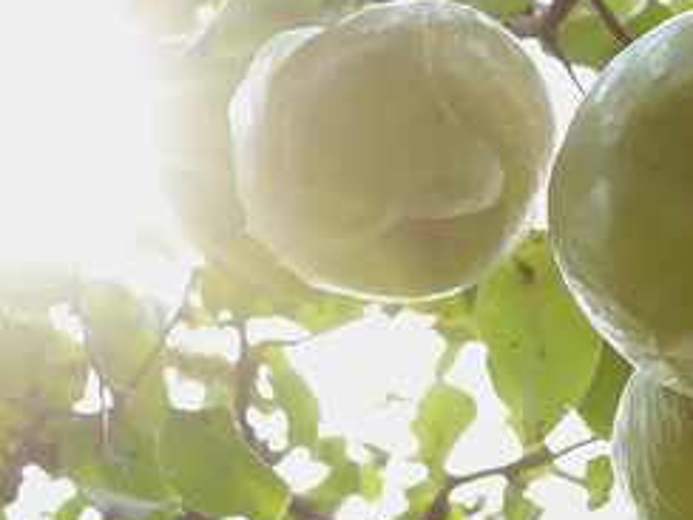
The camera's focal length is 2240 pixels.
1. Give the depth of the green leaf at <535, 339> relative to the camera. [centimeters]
Maybe 60.7 centimeters.
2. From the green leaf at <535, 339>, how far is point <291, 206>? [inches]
Looks like 4.0 inches.
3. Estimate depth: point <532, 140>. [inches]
Maybe 21.9 inches.
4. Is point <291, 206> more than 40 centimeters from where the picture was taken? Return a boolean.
True
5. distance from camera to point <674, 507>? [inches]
Approximately 21.1 inches.
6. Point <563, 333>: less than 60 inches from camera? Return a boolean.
True
